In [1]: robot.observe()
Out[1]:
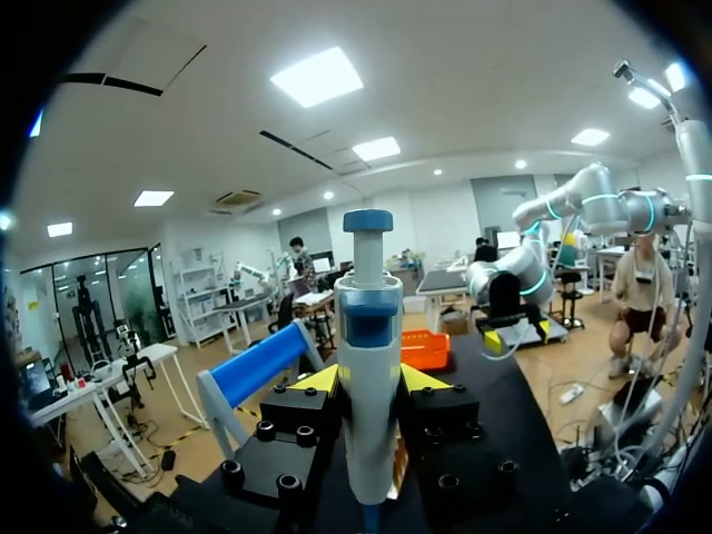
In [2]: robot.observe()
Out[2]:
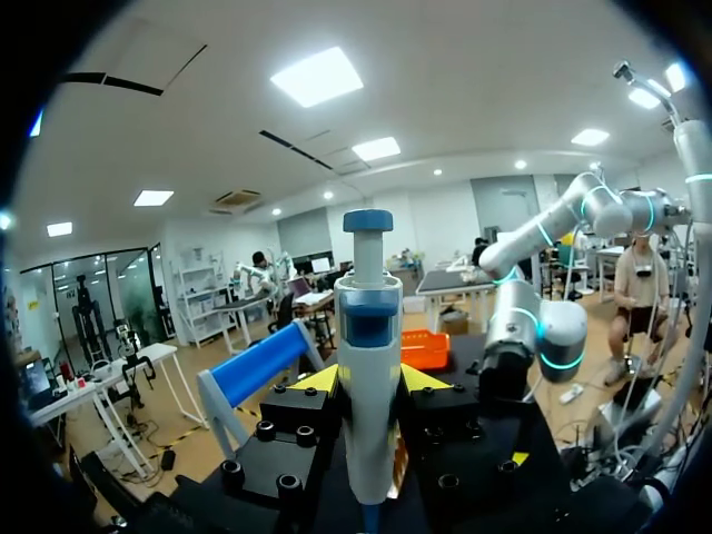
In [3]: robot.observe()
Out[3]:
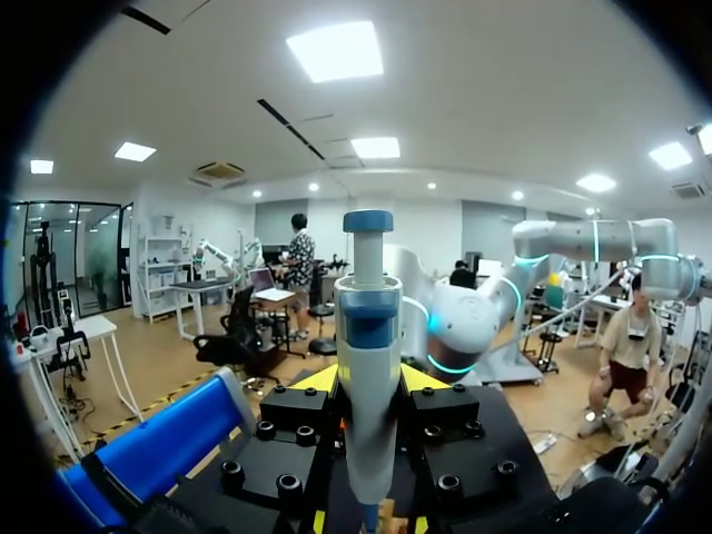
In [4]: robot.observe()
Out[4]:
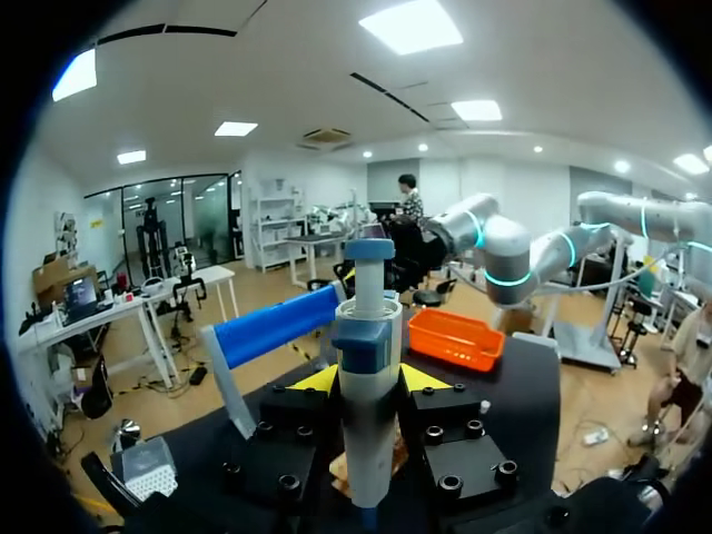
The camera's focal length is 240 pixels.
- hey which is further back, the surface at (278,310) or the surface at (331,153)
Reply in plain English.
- That would be the surface at (331,153).
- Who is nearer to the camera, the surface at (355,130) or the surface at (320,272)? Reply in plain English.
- The surface at (355,130) is the nearer one.
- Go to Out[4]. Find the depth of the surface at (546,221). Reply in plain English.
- Approximately 3.89 metres.
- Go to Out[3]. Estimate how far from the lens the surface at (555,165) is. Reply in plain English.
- 2.31 metres from the camera.
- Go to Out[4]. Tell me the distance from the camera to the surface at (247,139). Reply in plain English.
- It's roughly 3.29 metres from the lens.
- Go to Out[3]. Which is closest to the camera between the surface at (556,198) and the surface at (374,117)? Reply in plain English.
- The surface at (374,117) is closer to the camera.
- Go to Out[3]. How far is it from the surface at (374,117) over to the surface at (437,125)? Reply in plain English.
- That's roughly 0.71 metres.
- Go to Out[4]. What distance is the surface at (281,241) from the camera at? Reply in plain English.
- About 4.42 metres.
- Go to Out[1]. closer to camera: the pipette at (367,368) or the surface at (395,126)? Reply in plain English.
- The pipette at (367,368), it seems.
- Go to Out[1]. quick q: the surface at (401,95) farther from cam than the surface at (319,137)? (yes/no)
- No.
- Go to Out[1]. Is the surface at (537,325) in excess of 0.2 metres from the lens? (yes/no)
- Yes.
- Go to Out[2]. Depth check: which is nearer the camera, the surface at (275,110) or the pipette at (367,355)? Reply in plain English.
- Closer: the pipette at (367,355)
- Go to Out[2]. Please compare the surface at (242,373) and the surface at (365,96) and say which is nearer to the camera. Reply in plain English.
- It looks like the surface at (242,373) is nearer.
